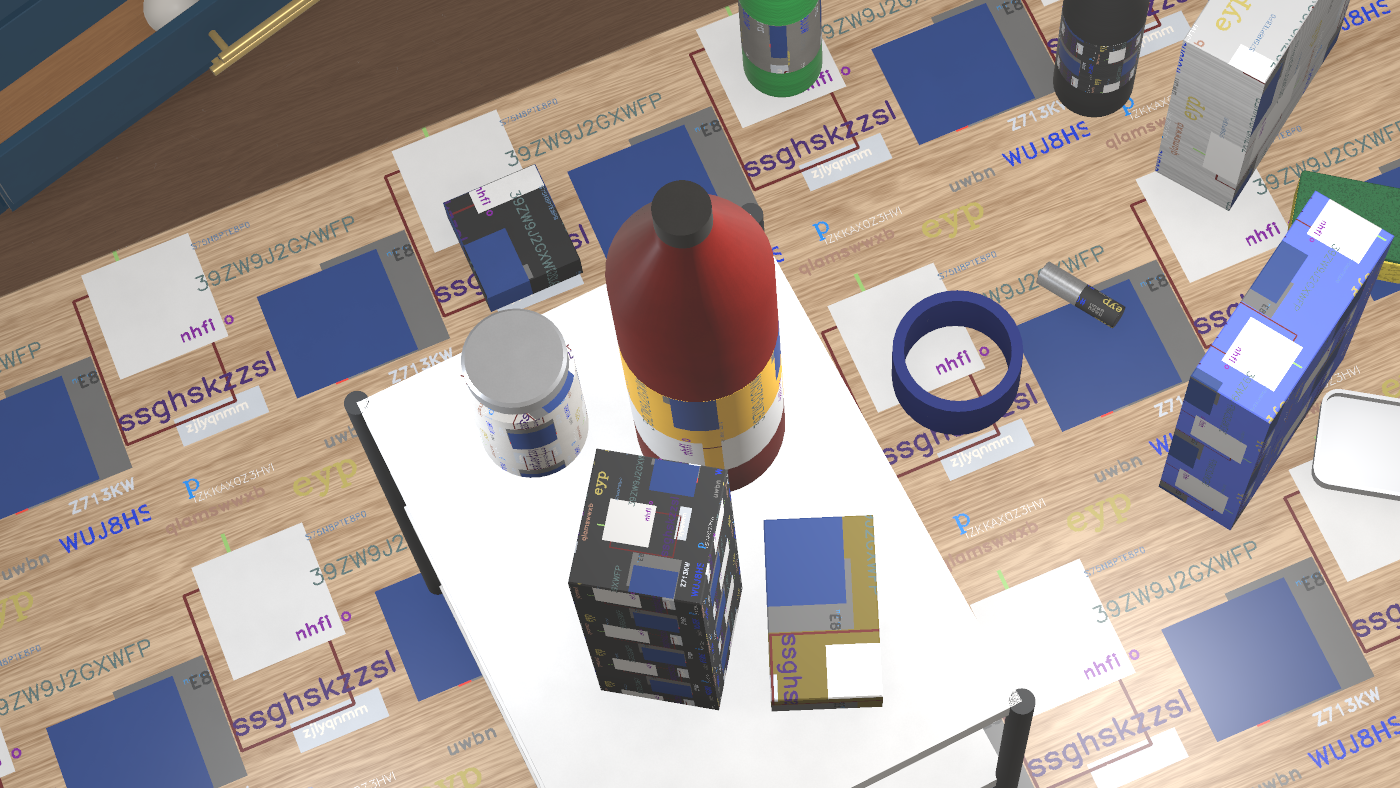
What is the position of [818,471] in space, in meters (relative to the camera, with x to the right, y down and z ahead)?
(0.069, 0.045, 1.757)

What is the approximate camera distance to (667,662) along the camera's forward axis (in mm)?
1631

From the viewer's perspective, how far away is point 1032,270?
2.194m

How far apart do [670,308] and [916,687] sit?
0.313 metres

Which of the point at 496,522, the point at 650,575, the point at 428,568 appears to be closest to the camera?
the point at 650,575

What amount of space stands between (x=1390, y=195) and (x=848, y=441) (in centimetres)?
59.2

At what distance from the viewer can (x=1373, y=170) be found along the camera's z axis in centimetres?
220.9

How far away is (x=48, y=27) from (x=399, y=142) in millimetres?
769

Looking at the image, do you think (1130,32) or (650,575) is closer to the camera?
(650,575)

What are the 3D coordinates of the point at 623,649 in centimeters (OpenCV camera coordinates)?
(-4.1, 13.8, 162.2)

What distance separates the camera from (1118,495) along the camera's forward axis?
213.0cm

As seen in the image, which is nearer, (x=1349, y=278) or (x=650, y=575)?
(x=650, y=575)

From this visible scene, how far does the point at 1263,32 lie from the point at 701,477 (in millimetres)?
676

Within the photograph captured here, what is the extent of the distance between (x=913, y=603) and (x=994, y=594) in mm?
393

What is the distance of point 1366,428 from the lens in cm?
213.5

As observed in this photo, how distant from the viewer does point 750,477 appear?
1.747 metres

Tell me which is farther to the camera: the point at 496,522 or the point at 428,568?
the point at 428,568

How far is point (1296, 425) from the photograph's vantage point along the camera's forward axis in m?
2.114

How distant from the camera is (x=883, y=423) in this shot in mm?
2158

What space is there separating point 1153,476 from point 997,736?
0.725 ft

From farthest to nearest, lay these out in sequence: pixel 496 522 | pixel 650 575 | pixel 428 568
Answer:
pixel 428 568 → pixel 496 522 → pixel 650 575

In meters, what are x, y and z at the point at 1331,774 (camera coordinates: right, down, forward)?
(0.431, 0.260, 2.052)

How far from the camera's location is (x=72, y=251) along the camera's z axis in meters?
3.097
